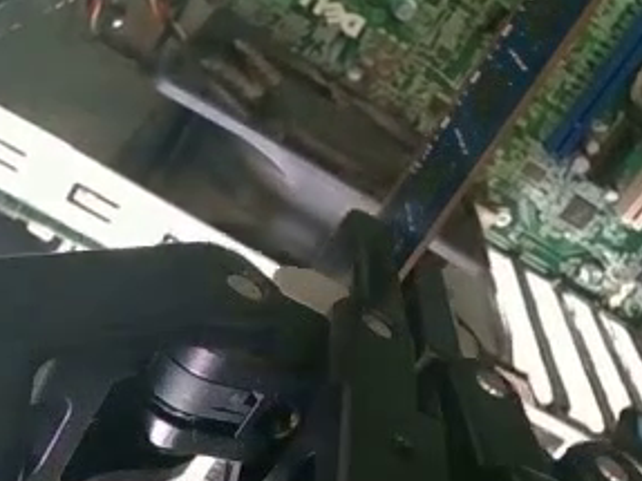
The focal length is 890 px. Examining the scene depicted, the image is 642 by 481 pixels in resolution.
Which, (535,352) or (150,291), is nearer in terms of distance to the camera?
(150,291)

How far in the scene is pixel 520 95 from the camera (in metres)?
0.143

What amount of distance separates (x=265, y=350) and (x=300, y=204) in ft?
0.347

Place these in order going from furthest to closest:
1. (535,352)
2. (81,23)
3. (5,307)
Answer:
(535,352)
(81,23)
(5,307)

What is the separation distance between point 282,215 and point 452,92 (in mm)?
148

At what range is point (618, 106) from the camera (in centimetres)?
33.6

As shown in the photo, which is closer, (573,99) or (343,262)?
(343,262)

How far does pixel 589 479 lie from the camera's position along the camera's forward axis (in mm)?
107

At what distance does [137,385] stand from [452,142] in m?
0.073

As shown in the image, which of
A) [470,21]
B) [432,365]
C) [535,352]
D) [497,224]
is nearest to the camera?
[432,365]

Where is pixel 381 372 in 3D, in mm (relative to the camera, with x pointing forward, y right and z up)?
(104, 7, -16)

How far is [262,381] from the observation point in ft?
0.350

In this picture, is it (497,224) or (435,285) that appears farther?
(497,224)

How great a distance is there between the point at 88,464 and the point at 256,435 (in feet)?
0.071

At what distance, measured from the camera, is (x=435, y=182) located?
0.500 ft

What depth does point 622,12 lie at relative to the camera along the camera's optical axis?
0.323 metres

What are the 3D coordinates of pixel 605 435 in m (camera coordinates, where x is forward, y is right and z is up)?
(0.234, 0.077, -0.053)

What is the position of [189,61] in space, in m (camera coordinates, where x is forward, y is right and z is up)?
(0.217, -0.031, 0.043)

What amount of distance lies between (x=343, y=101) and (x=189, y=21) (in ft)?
0.236

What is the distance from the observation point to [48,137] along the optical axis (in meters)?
0.189

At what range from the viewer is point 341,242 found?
15.1 cm

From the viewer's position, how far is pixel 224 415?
10.7cm
